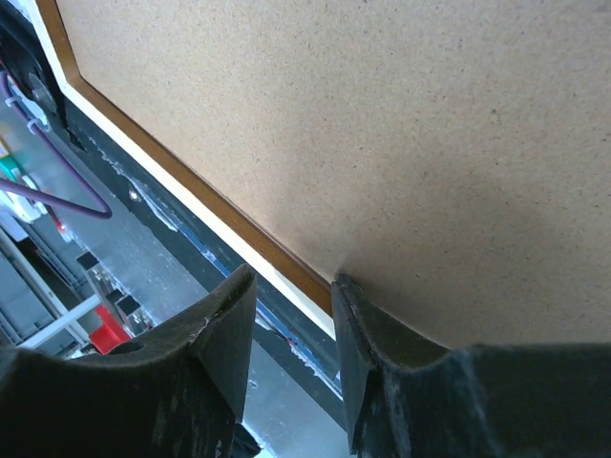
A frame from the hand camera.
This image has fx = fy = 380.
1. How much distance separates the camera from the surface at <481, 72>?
7.2 centimetres
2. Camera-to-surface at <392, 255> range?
12.1 centimetres
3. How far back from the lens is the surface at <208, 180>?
17.3 centimetres
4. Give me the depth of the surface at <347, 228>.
12.7 centimetres
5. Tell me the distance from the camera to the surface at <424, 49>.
7.6 centimetres
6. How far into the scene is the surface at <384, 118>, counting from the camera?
9.2 centimetres
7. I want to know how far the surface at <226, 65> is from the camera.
11.7 centimetres
